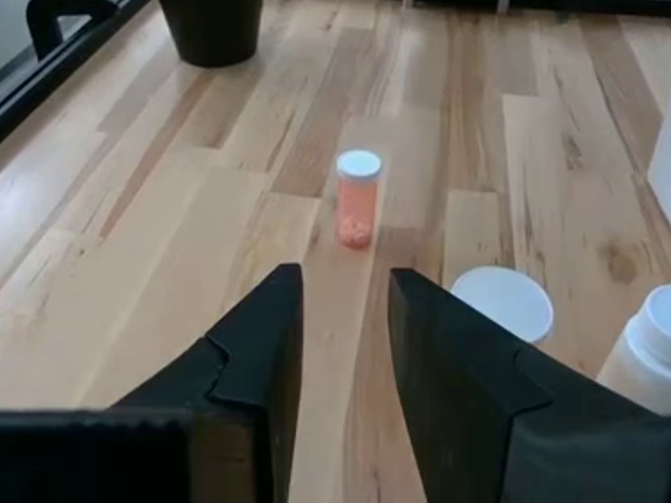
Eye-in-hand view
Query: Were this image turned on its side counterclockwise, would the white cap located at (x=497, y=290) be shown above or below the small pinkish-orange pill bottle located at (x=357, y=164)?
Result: above
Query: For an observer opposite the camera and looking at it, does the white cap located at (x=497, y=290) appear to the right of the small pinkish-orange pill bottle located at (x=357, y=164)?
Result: no
